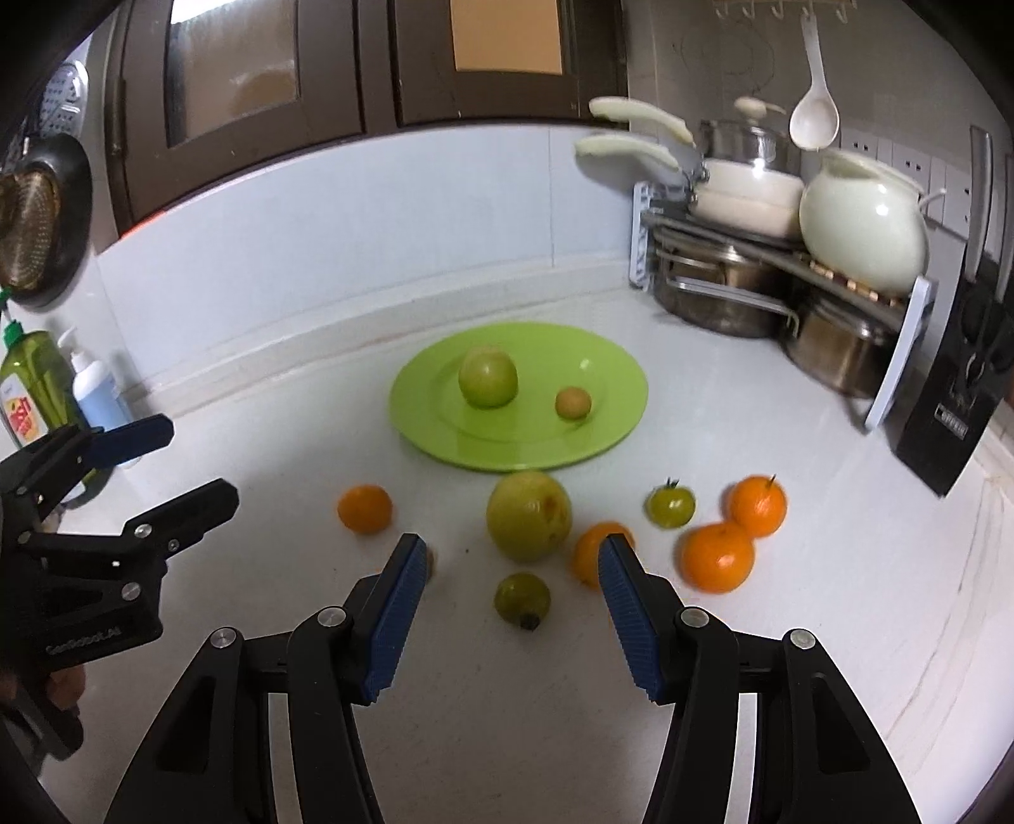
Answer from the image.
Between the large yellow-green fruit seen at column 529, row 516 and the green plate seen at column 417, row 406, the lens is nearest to the large yellow-green fruit.
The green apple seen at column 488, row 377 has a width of 5 cm.
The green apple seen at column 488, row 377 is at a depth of 30 cm.
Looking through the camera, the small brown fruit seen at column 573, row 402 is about 29 cm away.
